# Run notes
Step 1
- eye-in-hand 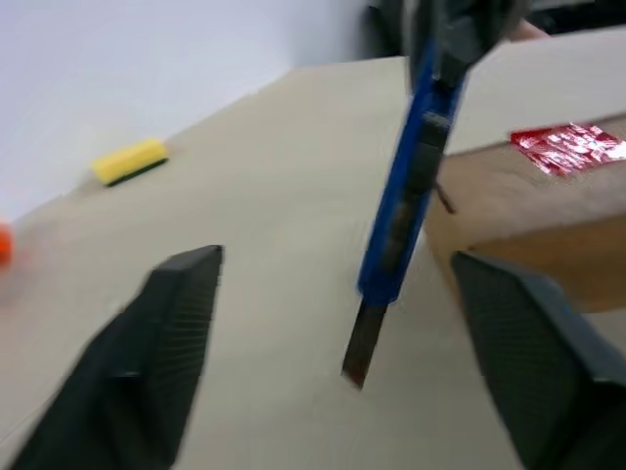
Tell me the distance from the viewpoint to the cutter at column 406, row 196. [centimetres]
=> I'd estimate 11.1 centimetres.
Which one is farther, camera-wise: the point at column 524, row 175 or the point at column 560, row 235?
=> The point at column 524, row 175 lies farther out.
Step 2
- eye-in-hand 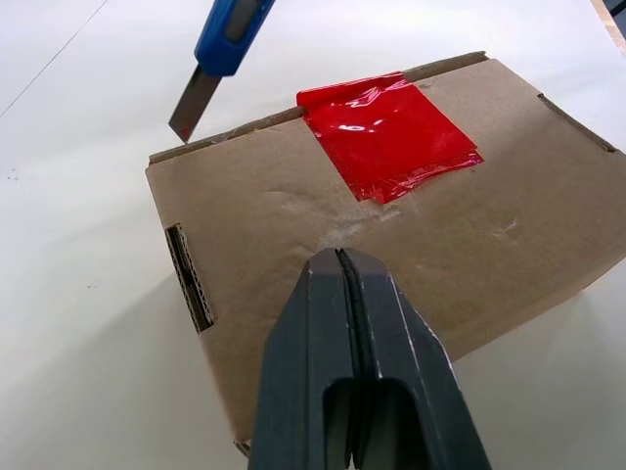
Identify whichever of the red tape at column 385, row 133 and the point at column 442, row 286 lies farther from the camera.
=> The red tape at column 385, row 133 is more distant.
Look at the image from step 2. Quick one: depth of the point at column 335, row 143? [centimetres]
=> Around 13.0 centimetres.
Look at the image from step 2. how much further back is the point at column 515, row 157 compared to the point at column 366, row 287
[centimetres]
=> 4.7 centimetres farther.
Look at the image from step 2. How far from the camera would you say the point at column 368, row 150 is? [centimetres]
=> I'd say 12.8 centimetres.
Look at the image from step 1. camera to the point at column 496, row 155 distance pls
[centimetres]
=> 22.5 centimetres, roughly.
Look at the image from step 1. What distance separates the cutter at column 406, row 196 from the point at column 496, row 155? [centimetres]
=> roughly 14.4 centimetres
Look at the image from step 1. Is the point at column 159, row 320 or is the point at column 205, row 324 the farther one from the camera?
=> The point at column 205, row 324.
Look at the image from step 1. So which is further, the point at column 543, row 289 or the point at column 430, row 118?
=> The point at column 430, row 118, by depth.
